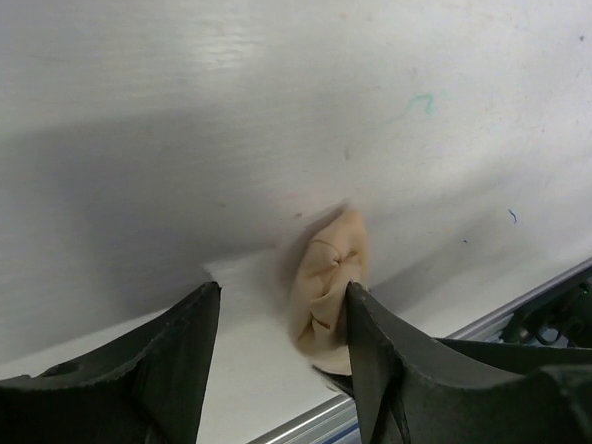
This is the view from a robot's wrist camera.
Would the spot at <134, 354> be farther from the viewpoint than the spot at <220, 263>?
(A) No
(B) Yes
(A)
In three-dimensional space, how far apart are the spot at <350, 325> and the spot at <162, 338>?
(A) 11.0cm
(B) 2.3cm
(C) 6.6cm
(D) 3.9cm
(C)
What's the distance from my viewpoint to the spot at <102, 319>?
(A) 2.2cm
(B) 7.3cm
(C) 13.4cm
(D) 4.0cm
(C)
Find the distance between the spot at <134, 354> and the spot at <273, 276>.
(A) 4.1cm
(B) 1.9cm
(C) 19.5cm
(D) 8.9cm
(D)
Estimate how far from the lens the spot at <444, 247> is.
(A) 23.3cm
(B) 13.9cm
(A)
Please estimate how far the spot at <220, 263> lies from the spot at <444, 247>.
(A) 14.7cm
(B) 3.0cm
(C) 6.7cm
(A)
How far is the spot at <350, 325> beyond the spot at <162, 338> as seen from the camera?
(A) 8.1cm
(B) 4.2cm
(B)
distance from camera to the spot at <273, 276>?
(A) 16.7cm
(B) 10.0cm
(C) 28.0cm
(A)
